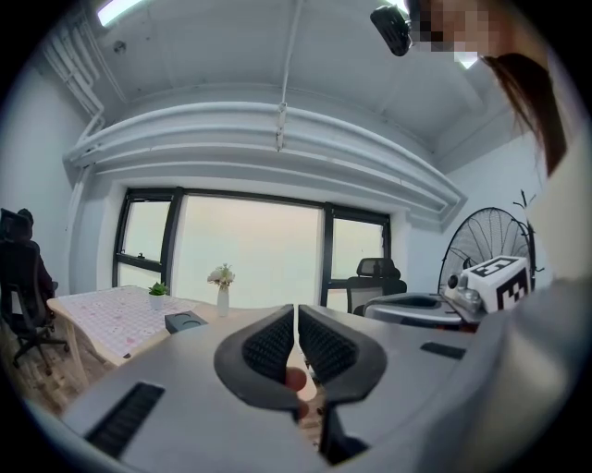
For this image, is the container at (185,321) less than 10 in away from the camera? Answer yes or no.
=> No
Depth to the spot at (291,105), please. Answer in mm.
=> It's roughly 1251 mm from the lens.
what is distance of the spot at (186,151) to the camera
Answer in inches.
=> Roughly 39.9 in.
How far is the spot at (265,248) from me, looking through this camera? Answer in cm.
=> 141.7 cm from the camera.
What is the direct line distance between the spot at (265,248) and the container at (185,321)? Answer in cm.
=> 99.5 cm
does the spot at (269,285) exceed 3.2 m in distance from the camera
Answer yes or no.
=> No
